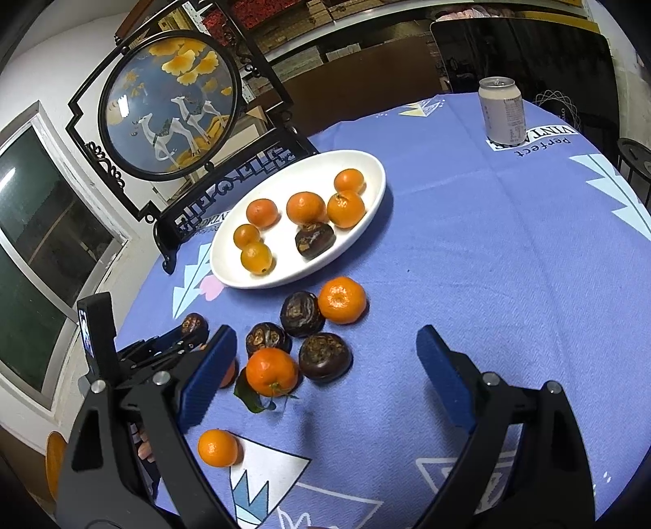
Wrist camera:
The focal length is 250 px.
1. Cropping in from just one edge, from which edge, bottom or top, would the orange at pixel 342,298 survive longer than the drink can at pixel 500,98?
top
2. If the drink can at pixel 500,98 were pushed a little toward the left edge of the frame, would it get farther from the centre?
no
3. From the camera's view, to catch the orange at pixel 342,298 before it topples sideways into the drink can at pixel 500,98, put the support on its right or left side?
right
